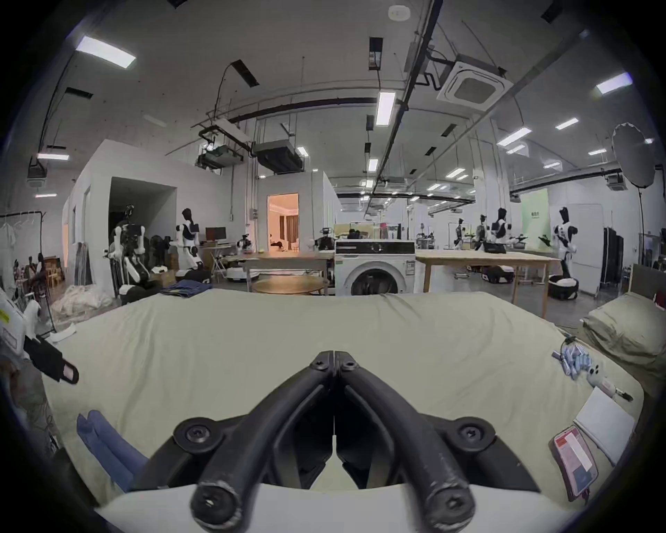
which of the spot at pixel (407, 202) and the spot at pixel (386, 272) does the camera see from farther away -> The spot at pixel (407, 202).
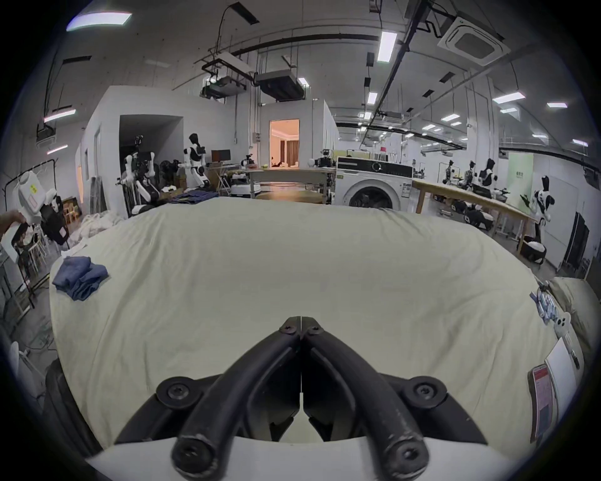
which of the spot at pixel (305, 312) and the spot at pixel (163, 199) does the camera see from farther away -> The spot at pixel (163, 199).
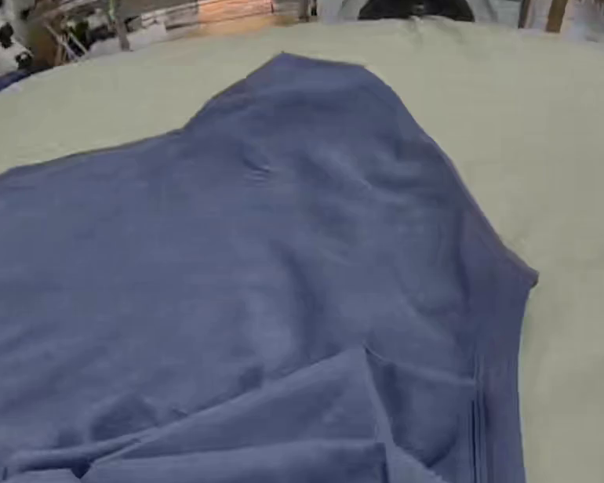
which of the spot at pixel (119, 67) and the spot at pixel (59, 364) does the camera see from farther away -> The spot at pixel (119, 67).
